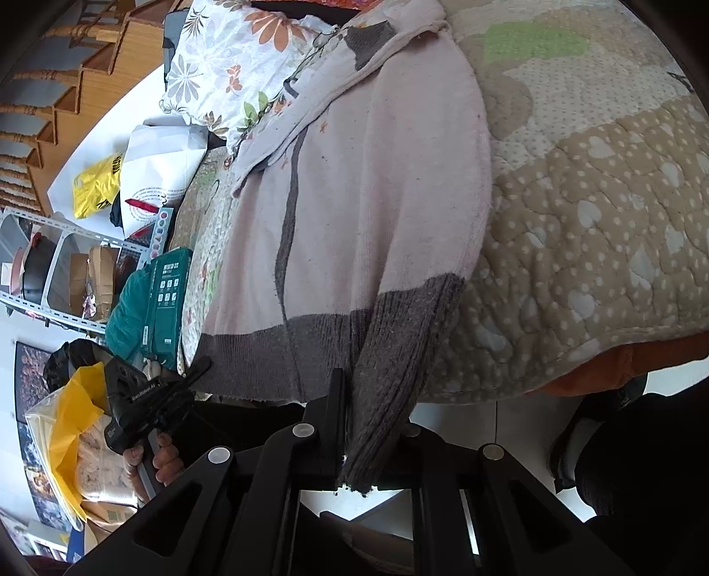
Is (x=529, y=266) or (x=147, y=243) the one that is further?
(x=147, y=243)

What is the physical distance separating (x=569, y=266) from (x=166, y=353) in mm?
794

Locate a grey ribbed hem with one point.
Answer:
(319,346)

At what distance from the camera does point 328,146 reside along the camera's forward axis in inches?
9.19

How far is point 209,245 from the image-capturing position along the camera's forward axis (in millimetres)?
566

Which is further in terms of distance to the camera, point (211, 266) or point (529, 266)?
point (211, 266)

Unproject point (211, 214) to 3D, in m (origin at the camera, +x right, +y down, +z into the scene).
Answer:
(-0.370, -0.240, 0.628)

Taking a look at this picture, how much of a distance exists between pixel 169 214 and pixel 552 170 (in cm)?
103.1

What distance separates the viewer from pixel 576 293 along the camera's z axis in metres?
0.085

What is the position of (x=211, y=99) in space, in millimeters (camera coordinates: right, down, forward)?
(-366, -542, 494)

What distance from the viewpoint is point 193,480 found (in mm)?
53

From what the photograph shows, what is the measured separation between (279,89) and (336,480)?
688mm

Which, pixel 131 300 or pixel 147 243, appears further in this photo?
pixel 147 243

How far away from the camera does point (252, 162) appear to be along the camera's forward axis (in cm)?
36.3

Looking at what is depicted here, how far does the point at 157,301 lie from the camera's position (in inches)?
25.70

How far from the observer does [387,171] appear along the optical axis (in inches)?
6.29

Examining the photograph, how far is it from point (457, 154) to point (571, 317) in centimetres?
10.1

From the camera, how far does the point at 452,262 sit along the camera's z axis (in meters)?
0.109
